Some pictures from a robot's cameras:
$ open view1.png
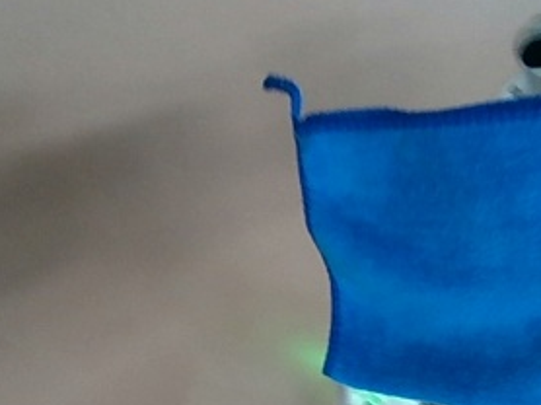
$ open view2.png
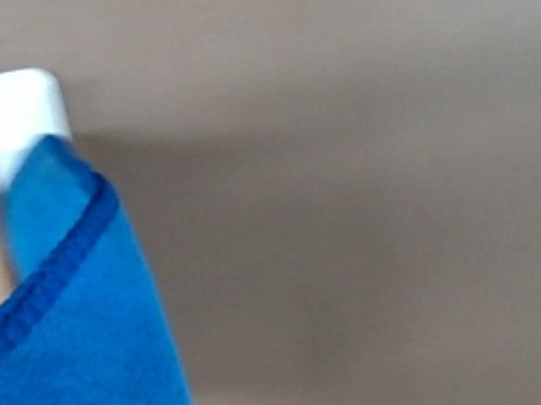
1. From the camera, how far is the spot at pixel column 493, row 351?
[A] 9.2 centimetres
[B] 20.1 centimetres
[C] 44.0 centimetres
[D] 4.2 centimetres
C
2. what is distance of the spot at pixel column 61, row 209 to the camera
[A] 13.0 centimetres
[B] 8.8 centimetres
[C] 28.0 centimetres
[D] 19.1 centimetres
C
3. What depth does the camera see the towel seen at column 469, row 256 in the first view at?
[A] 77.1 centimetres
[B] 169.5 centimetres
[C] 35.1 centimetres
C
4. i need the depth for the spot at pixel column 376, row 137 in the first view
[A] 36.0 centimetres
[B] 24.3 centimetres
A
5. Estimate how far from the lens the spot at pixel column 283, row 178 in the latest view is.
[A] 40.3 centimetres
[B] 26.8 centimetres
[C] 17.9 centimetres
A
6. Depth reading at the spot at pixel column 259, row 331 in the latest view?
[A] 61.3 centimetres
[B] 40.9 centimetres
B
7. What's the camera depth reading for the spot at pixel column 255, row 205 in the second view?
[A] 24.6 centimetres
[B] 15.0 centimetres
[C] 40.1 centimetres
C
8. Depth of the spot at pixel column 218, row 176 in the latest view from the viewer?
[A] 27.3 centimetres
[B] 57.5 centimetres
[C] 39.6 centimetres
C
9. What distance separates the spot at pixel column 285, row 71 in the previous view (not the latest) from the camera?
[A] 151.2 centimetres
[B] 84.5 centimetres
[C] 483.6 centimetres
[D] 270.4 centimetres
B
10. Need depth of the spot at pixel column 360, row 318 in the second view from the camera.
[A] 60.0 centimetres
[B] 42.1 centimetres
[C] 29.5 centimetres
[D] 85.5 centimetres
B
